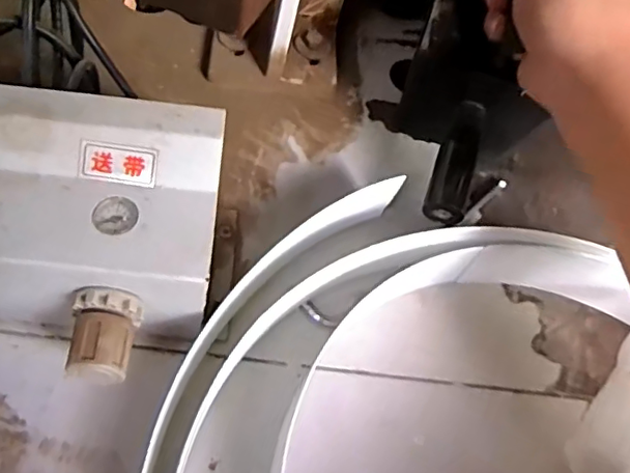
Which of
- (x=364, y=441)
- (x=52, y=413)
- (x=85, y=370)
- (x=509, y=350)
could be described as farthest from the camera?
(x=509, y=350)

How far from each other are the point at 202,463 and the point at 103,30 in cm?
34.2

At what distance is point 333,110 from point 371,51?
0.263 feet

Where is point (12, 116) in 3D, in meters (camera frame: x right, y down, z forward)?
(-0.159, -0.063, 0.287)

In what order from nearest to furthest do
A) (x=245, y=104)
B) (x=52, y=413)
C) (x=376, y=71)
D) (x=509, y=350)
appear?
(x=52, y=413) → (x=509, y=350) → (x=245, y=104) → (x=376, y=71)

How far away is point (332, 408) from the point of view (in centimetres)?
35.4

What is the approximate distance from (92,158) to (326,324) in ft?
0.556

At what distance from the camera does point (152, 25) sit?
48.0cm

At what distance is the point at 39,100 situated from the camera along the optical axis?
0.288 m

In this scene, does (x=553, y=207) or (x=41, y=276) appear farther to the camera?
(x=553, y=207)

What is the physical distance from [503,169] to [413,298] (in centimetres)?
13.5

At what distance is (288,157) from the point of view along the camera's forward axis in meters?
0.430

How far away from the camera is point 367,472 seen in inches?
13.50

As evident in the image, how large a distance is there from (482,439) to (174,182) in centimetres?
22.7

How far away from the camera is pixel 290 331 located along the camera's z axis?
1.213 feet

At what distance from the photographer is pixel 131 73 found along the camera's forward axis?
1.409 ft

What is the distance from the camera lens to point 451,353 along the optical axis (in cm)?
38.6

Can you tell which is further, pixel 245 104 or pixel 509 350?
pixel 245 104

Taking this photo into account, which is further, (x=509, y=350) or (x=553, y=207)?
(x=553, y=207)

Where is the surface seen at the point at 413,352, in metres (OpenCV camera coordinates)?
(0.055, 0.067, 0.382)

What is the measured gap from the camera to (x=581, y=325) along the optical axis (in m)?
0.416

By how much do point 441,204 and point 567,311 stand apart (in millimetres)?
111

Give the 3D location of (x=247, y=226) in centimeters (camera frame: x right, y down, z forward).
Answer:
(-4.7, -0.8, 39.7)
